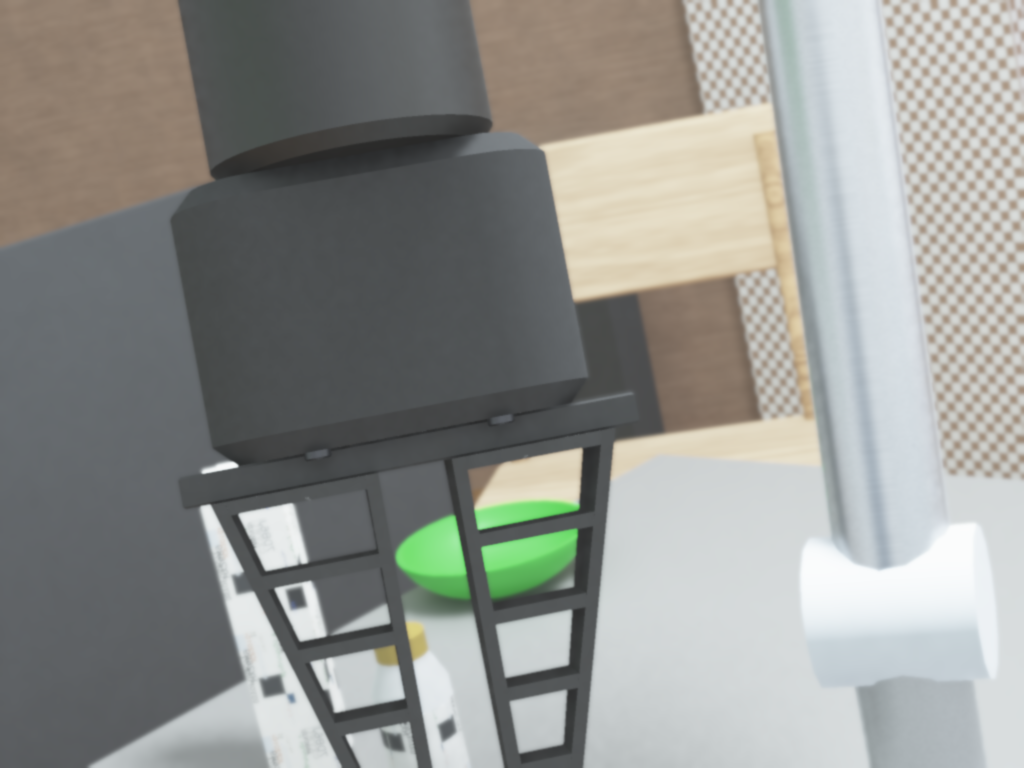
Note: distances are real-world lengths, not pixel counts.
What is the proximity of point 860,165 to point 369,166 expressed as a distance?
464mm

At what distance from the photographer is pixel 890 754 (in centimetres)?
80.0

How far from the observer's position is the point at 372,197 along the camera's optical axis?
33.6 cm

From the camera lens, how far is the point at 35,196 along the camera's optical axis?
3.883 metres

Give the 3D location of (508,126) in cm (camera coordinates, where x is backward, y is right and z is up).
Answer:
(-364.2, -0.7, 50.6)

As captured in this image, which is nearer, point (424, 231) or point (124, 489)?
point (424, 231)

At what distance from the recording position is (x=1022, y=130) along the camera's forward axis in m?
2.994

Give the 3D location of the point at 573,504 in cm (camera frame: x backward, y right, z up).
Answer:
(-139.3, 4.6, -9.1)

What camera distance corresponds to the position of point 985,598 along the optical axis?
792 mm

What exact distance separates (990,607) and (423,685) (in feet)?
1.119

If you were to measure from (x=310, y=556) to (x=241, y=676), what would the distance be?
0.125 meters

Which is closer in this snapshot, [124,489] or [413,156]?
[413,156]

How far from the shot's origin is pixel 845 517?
78.6 centimetres

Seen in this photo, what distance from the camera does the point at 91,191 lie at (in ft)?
12.646

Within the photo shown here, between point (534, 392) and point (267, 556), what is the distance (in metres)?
0.766

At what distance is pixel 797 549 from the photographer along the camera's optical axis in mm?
1306

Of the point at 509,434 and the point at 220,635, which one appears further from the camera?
the point at 220,635

